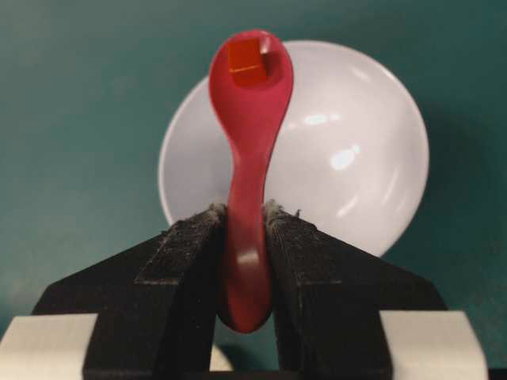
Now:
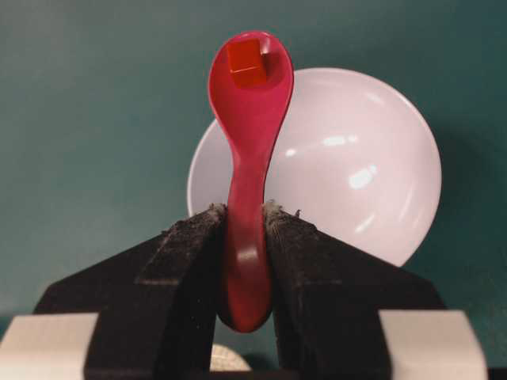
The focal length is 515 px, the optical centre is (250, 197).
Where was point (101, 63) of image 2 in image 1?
[70, 37]
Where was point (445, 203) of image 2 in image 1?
[431, 185]
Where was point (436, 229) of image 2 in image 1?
[421, 213]
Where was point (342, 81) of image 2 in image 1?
[325, 56]
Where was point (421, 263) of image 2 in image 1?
[406, 248]
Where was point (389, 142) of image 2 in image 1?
[374, 120]
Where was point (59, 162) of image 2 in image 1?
[25, 141]
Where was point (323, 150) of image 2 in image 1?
[304, 130]
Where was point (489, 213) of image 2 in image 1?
[476, 196]
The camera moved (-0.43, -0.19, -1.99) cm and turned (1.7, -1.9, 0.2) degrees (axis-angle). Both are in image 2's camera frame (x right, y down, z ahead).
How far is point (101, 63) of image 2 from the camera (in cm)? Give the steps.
In image 1: (70, 37)
Lens distortion: small
Without the rotation = (70, 37) rotated by (-1.7, 1.9, -0.2) degrees = (90, 56)
Parallax in x = 90 − 101 = -11 px
Pixels from centre = 90 − 250 = -160 px
Depth = (focal length × move right − pixels from centre × move ahead) ÷ parallax = (515 × (-0.43) − (-160) × (-1.99)) ÷ (-11) = (-221.45 − 318.4) ÷ (-11) = -539.85 ÷ (-11) = 49.1 cm
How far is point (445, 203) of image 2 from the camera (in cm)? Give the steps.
In image 1: (431, 185)
Lens distortion: small
Without the rotation = (431, 185) rotated by (-1.7, 1.9, -0.2) degrees = (450, 200)
Parallax in x = 450 − 445 = 5 px, too small to triangulate
Depth ≈ 34.8 cm
